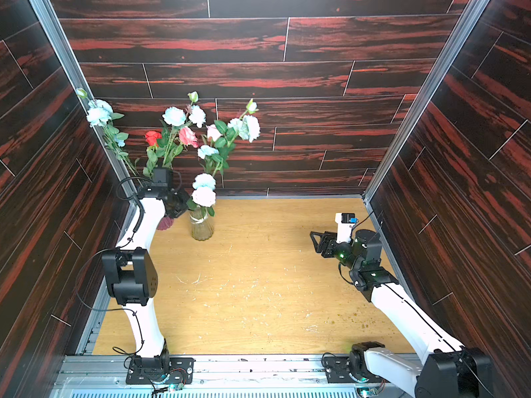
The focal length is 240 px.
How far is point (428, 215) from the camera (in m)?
0.85
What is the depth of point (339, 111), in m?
0.91
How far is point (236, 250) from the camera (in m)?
1.04
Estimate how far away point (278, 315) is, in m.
0.86
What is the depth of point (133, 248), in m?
0.53
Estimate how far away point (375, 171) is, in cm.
113.0
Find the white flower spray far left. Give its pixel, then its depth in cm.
(99, 112), 80.7 cm
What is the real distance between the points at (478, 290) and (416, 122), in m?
0.62
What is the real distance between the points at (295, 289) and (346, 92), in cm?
73.1
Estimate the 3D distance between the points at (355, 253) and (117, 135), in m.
0.86
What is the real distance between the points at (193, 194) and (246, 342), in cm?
51.7
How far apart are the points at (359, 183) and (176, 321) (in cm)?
103.8
